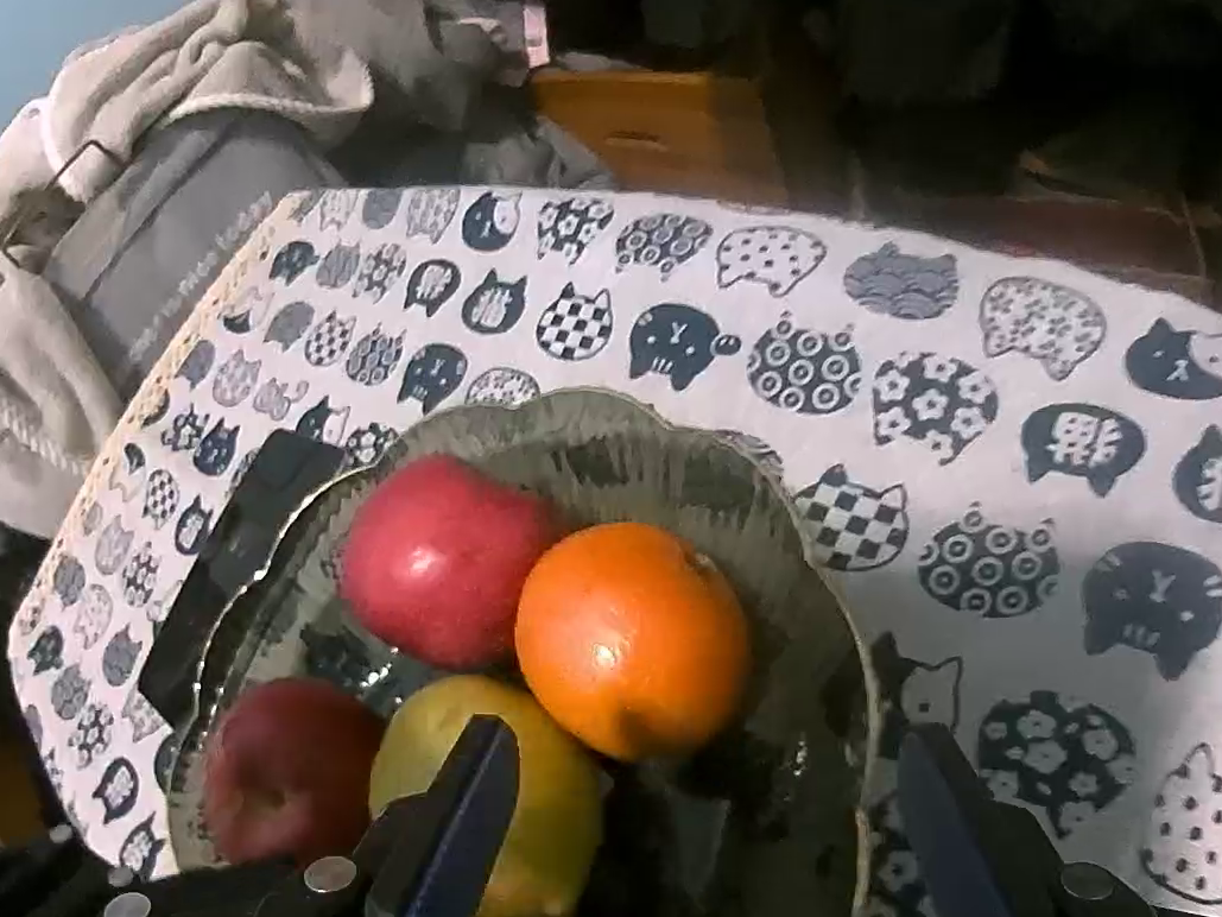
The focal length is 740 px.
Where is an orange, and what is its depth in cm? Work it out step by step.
Pixel: (631, 638)
Endpoints: (544, 552), (722, 730)
Size in the image = √((722 - 544)² + (730 - 552)²) = 252 px
Actual size ≈ 6.5 cm
Distance = focal length × actual size / size in the image = 740 × 6.5 / 252 = 19.1 cm
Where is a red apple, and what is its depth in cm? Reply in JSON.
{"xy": [441, 561], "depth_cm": 20.0}
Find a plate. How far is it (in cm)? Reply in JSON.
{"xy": [827, 614], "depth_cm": 17.0}
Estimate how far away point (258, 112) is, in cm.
39.3
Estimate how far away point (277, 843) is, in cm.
17.7
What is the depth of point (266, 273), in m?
0.405
